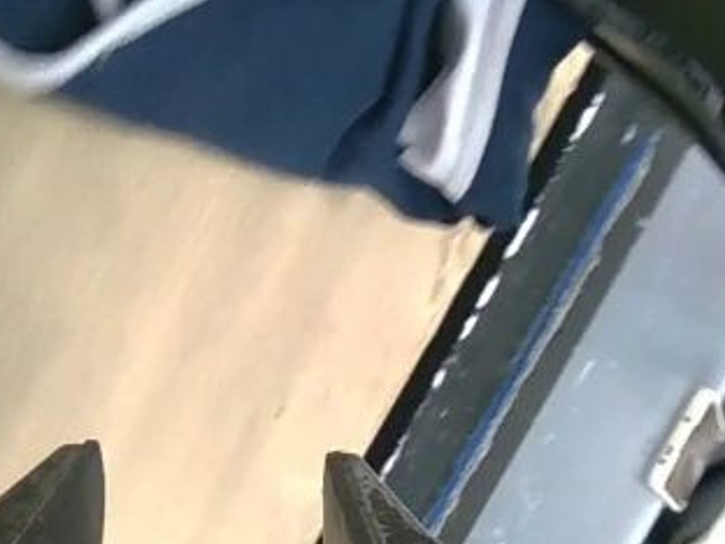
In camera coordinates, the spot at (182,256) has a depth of 20.5cm.
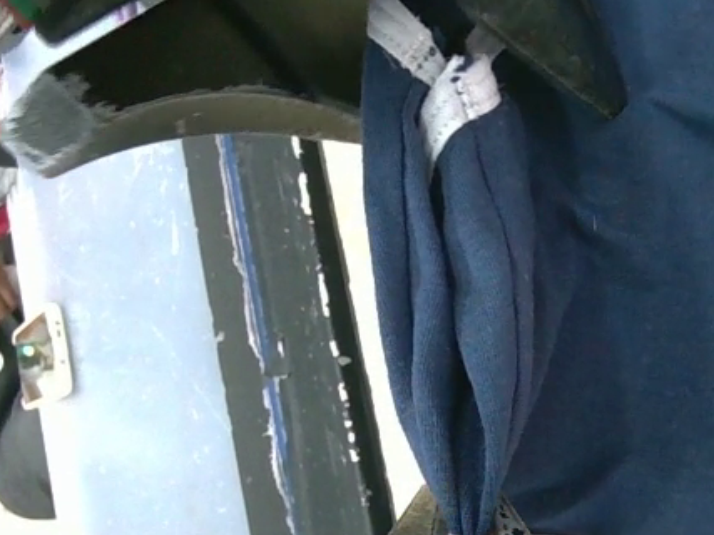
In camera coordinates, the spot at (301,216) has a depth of 33.4cm.
